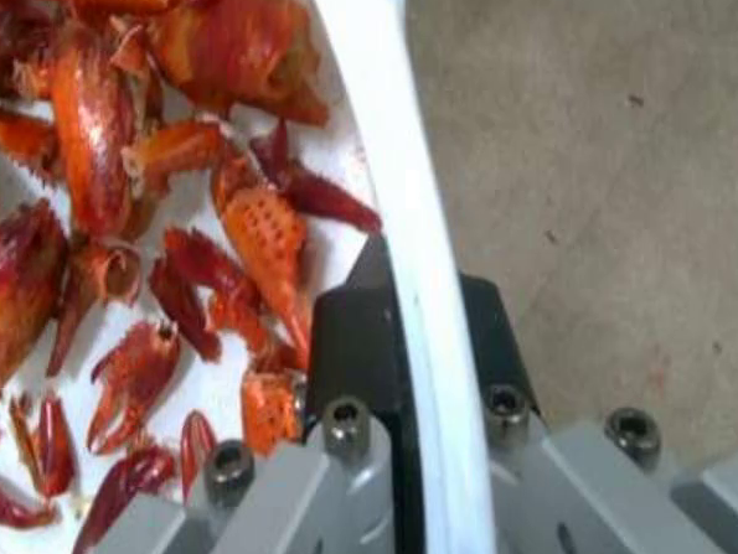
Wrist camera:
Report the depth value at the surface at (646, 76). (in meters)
around 0.703m
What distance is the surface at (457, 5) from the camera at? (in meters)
around 0.738m
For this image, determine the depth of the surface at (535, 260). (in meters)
around 0.756m
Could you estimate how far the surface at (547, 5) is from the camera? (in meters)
around 0.715m
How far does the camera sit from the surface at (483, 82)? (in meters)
around 0.744m
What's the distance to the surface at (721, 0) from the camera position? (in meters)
around 0.675m
